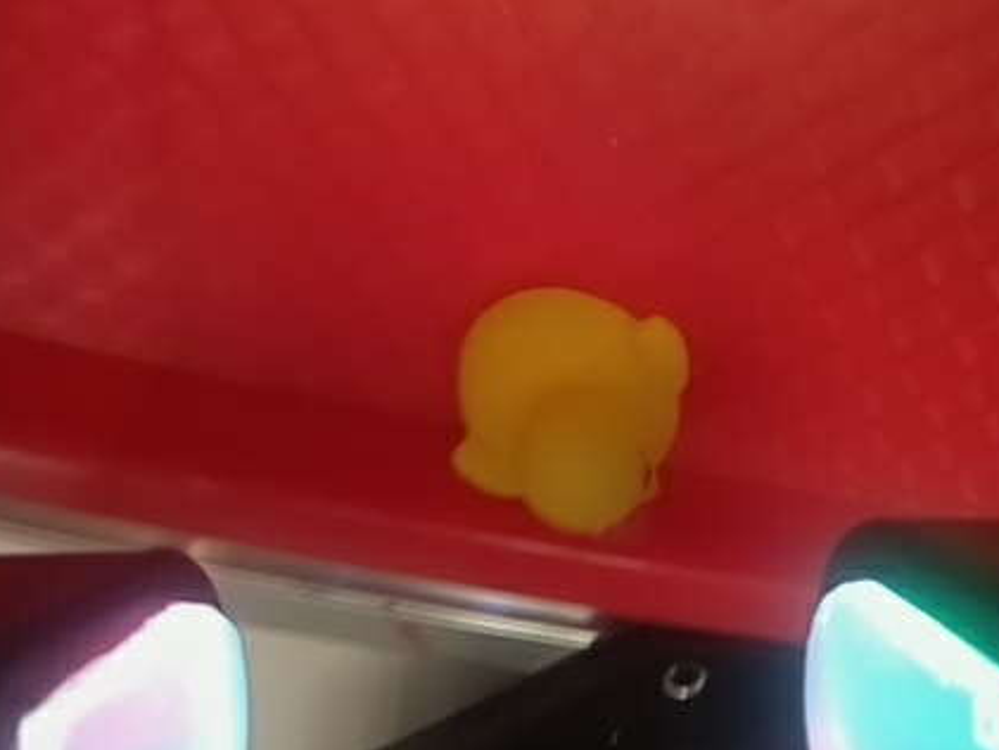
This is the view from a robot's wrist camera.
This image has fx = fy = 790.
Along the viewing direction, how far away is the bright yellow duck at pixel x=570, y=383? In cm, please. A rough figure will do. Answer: 10
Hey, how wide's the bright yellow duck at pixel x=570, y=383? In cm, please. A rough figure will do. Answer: 3
